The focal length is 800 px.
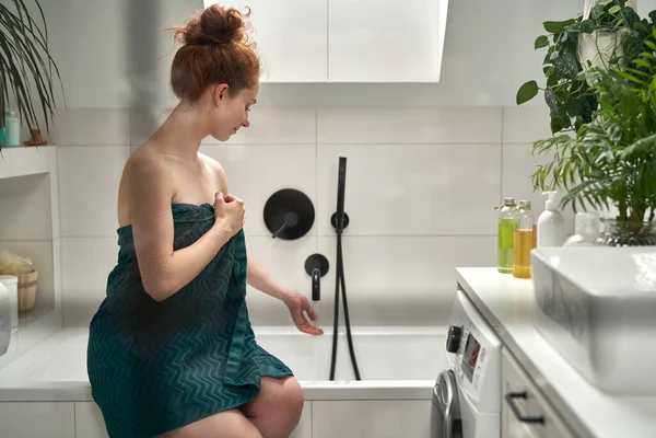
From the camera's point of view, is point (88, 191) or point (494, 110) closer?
point (88, 191)

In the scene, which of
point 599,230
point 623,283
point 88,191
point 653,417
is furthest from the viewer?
point 599,230

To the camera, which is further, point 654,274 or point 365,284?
point 365,284

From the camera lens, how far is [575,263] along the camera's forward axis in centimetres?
114

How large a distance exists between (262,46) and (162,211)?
0.41 meters

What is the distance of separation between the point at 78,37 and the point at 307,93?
0.54 meters

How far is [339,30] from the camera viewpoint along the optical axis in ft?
5.08

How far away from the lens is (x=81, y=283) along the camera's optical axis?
51.5 inches

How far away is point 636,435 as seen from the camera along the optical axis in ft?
2.59

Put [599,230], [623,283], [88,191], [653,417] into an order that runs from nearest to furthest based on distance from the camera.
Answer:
1. [653,417]
2. [623,283]
3. [88,191]
4. [599,230]

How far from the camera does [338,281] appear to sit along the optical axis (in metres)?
1.58

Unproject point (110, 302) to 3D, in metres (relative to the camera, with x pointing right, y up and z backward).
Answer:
(-0.34, -0.13, -1.25)

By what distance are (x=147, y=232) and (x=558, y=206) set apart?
0.85 metres

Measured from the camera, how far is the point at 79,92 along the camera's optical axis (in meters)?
1.22

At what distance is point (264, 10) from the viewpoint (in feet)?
4.66

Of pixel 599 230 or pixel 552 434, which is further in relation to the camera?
pixel 599 230

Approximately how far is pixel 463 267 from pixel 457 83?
0.40m

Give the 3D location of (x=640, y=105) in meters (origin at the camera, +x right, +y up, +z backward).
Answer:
(0.49, 0.18, -1.24)

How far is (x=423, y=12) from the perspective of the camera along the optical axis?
59.9 inches

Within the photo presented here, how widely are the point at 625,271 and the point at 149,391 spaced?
0.75m

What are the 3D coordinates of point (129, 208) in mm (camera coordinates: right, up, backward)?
(-297, 16, -1194)

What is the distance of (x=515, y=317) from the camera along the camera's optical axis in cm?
133

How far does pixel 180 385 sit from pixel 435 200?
775 mm
